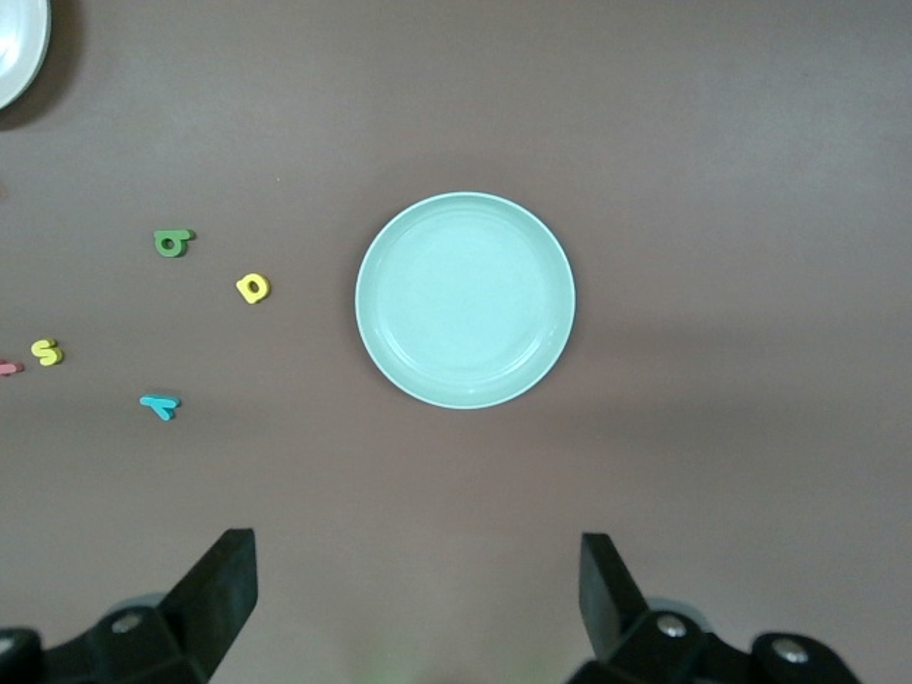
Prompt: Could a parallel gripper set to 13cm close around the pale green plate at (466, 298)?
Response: nope

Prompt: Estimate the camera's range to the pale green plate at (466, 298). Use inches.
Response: roughly 20.4in

